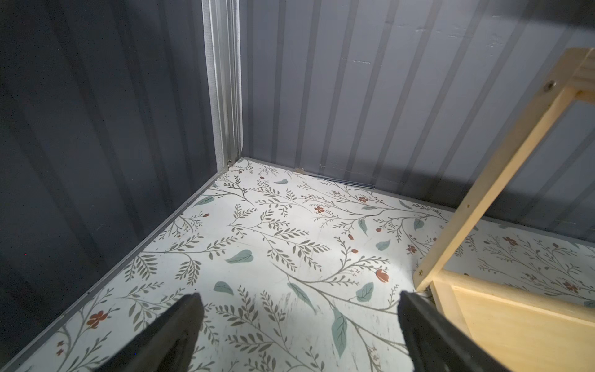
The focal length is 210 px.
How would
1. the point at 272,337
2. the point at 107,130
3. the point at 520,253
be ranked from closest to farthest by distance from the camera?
the point at 272,337 < the point at 107,130 < the point at 520,253

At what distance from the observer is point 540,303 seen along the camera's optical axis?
232mm

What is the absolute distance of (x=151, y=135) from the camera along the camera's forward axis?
26.9cm

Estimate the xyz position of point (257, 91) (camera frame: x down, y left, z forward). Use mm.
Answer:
(-172, 77, 408)

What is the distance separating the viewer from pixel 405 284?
25.2 cm

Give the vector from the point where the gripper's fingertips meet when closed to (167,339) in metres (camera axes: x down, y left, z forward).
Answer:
(0.001, 0.047, -0.020)

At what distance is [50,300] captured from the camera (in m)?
0.201

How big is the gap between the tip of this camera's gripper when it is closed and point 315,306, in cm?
13.9

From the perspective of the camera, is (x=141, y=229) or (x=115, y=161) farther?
(x=141, y=229)

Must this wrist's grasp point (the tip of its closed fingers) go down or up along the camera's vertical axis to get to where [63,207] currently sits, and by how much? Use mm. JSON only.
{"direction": "up", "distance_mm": 32}

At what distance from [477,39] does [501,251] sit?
293 millimetres

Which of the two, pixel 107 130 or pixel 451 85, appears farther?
pixel 451 85

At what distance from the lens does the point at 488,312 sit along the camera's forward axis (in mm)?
221

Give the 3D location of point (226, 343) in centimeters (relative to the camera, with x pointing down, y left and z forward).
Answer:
(12.8, 6.1, 18.1)

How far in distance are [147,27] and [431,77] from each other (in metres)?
0.393

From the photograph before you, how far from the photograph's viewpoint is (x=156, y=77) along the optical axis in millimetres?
257

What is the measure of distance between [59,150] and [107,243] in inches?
4.43

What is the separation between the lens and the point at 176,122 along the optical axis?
0.306 m

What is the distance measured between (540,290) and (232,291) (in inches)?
15.25

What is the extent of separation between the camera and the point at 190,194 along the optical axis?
37.1 cm

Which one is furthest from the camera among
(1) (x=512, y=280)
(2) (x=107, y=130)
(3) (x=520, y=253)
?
(3) (x=520, y=253)

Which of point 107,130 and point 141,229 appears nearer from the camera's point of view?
point 107,130

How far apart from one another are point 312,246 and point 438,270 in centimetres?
14.3

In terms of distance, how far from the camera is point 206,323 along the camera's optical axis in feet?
0.626

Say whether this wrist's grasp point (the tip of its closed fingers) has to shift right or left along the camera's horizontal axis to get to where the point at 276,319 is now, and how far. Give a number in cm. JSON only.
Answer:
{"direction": "left", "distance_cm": 2.0}

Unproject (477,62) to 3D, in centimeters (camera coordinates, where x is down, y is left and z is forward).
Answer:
(-17.1, -26.7, 30.9)

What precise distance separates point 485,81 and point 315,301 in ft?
1.271
